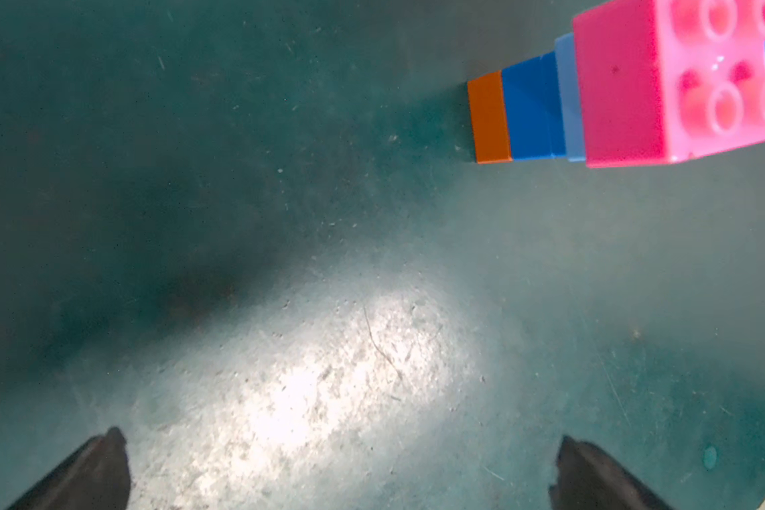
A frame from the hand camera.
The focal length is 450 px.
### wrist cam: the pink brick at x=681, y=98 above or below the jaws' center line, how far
Up 6.8 cm

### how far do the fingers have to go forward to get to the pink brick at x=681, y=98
2.2 cm

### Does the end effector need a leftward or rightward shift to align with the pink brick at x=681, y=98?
Right

